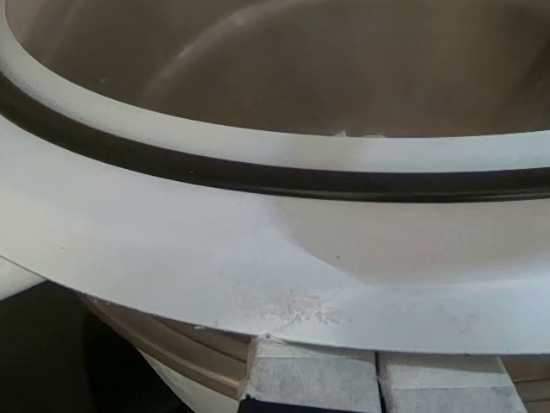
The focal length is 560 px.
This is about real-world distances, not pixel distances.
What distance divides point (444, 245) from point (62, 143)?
0.223 ft

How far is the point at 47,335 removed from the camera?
0.904ft

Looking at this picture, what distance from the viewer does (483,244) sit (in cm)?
7.5

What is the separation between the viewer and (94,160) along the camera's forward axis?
9.6cm

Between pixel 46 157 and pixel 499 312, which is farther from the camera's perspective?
pixel 46 157

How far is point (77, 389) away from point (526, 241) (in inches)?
9.08

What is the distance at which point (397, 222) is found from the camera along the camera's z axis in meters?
0.08

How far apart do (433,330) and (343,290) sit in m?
0.01

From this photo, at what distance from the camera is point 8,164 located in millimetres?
101

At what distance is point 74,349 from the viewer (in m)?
0.27

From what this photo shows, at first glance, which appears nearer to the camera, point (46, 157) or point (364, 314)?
point (364, 314)

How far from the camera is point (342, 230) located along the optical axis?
0.08 metres

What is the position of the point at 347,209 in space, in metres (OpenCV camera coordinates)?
(0.011, 0.000, 0.081)

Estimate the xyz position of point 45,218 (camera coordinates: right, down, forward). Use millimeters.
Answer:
(-37, 2, 93)

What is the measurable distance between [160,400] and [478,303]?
0.20 m

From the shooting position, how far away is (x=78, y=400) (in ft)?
0.82

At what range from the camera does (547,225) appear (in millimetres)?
75

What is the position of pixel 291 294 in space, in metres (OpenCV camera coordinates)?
(0.002, 0.012, 0.078)

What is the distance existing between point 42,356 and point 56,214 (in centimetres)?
20.2

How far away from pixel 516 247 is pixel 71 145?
2.96 inches
